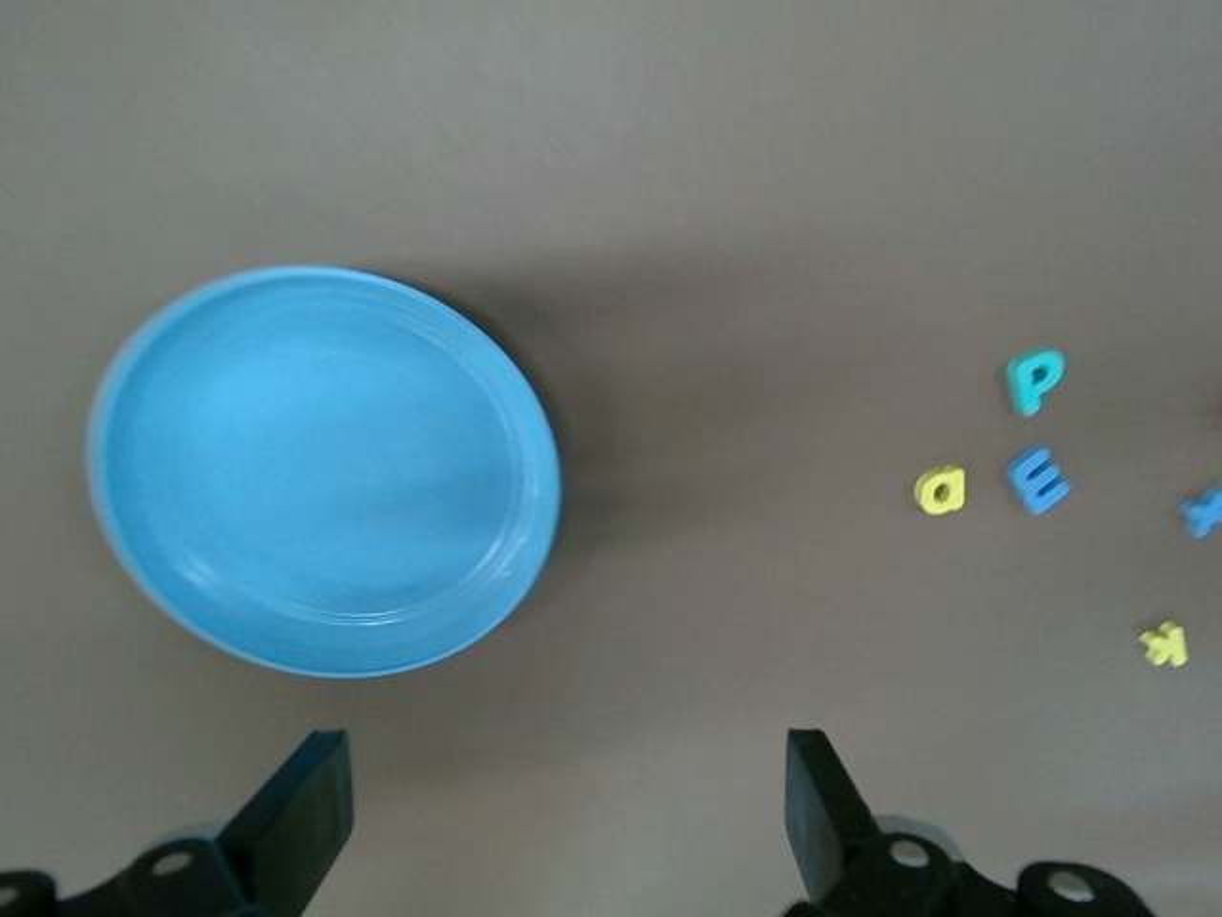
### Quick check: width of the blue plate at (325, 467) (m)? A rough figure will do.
0.20 m

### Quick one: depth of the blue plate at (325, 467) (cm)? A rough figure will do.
34 cm

